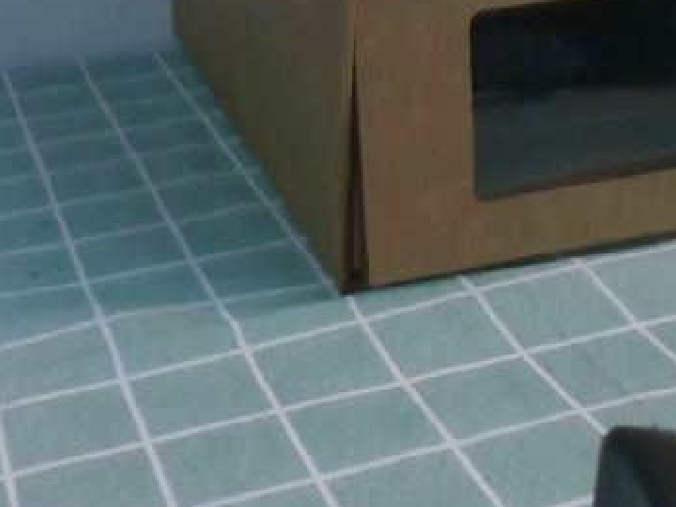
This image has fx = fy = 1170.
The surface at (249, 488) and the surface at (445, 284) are 14.6 cm apart.
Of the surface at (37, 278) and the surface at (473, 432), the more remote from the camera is the surface at (37, 278).
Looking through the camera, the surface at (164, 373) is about 44.3 cm away.
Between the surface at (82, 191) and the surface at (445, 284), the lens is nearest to the surface at (445, 284).
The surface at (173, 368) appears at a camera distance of 44.6 cm.
